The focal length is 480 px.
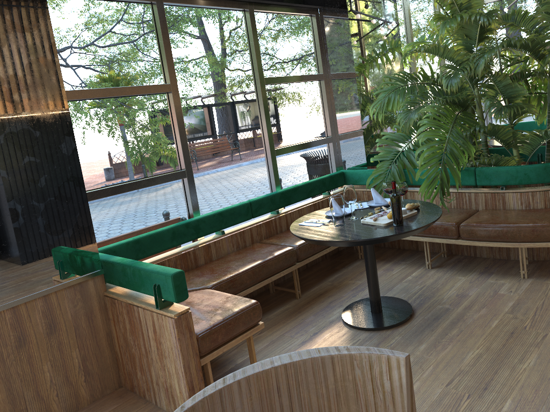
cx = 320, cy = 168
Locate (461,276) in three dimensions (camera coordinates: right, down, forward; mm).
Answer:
(1195, 923, 4047)

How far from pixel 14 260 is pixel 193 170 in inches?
63.2

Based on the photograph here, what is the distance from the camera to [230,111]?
14.2 ft

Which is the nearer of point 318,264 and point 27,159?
point 27,159

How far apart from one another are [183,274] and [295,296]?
1762 mm

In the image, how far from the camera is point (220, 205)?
422 centimetres

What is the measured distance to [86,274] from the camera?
290cm

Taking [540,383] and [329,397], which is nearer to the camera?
[329,397]

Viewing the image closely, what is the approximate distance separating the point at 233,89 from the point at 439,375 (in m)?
2.92

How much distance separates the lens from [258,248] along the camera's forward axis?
4051mm

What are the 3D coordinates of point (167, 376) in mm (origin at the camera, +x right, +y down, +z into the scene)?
(-841, 1155, 2633)

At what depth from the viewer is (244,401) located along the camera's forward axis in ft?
2.96

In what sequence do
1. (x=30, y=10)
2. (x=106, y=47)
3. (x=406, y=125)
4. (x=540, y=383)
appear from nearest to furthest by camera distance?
1. (x=540, y=383)
2. (x=30, y=10)
3. (x=106, y=47)
4. (x=406, y=125)

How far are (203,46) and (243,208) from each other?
144cm

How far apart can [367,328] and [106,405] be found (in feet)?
5.59

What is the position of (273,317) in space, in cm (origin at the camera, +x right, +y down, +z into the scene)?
(-37, 118, 376)

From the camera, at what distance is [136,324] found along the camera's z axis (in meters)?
2.76

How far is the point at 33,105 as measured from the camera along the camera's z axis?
2691mm

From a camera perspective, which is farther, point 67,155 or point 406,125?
point 406,125

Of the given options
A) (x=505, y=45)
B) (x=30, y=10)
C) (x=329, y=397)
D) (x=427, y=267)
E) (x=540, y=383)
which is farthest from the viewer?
(x=427, y=267)

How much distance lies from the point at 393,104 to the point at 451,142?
79cm

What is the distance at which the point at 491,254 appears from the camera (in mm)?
4361

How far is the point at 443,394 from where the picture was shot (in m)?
2.53
